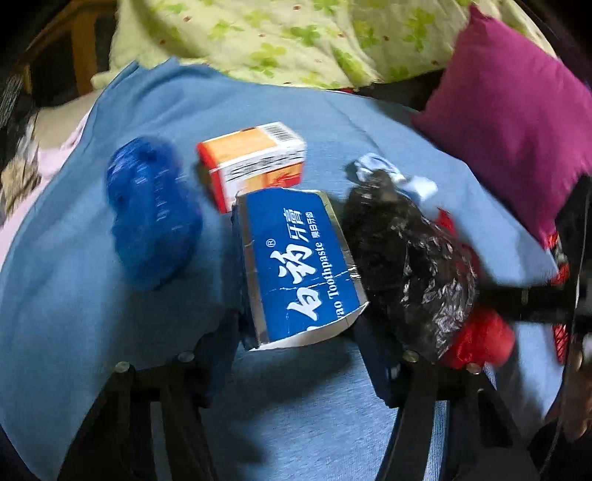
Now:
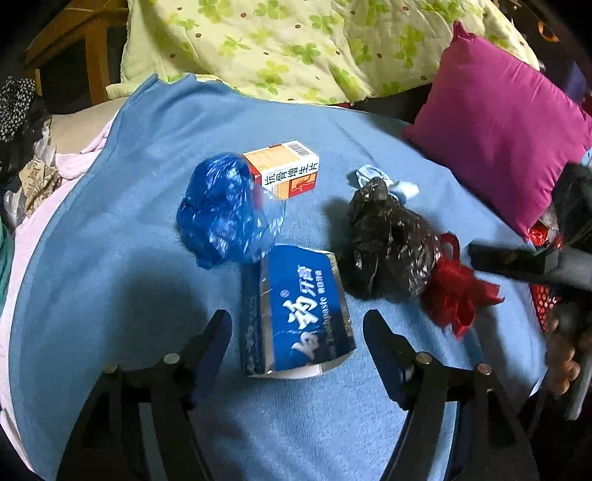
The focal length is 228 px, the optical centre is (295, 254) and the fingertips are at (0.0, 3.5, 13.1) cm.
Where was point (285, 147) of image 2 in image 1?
[261, 130]
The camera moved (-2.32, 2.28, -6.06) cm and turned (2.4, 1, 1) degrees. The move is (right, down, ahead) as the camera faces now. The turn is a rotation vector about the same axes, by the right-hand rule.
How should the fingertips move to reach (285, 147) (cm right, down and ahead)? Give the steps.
In image 1: (261, 130)
Lens distortion: too large to triangulate
Depth by eye ~ 24.0 cm
Right of the camera ~ -1.2 cm
Down from the camera ~ -12.2 cm
Offset = (right, down, depth) - fingertips = (-1.2, -12.2, 24.0) - (0.0, 3.5, 13.1) = (-1.2, -15.7, 10.9) cm
Is that point where the fingertips would close? no
